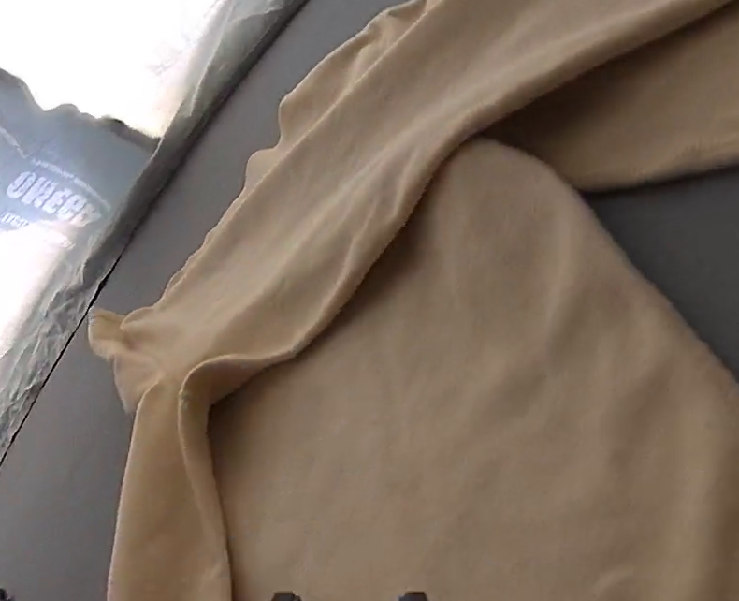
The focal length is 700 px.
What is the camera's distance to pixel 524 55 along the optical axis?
0.25 metres

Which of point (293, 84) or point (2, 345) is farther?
point (2, 345)

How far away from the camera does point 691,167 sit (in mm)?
187

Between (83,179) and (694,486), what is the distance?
1.793 ft

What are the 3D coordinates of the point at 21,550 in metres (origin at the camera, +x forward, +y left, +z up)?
(0.547, 0.318, -0.215)

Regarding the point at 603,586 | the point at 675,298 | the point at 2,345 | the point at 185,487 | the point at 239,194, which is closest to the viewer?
the point at 603,586

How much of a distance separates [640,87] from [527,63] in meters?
0.04

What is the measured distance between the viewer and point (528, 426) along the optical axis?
194mm

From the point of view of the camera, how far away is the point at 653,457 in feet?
0.52

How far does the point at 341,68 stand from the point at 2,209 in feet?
1.15

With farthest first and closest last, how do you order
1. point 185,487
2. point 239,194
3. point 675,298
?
point 239,194 > point 185,487 > point 675,298

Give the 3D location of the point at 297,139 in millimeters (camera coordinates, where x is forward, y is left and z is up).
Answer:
(394, 41, 93)

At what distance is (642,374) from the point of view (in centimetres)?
16.8

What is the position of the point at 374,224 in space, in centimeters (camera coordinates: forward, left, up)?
(26.3, -0.2, 2.9)

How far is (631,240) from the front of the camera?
19.9 cm

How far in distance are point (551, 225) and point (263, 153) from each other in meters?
0.25

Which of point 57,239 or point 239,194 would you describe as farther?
point 57,239

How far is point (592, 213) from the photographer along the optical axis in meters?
0.21

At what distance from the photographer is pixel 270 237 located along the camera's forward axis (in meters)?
0.36

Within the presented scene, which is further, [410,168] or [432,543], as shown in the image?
[410,168]

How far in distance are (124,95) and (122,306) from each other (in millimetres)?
172

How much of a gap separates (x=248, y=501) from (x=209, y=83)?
1.185 ft

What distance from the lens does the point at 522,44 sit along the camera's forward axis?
0.828 ft
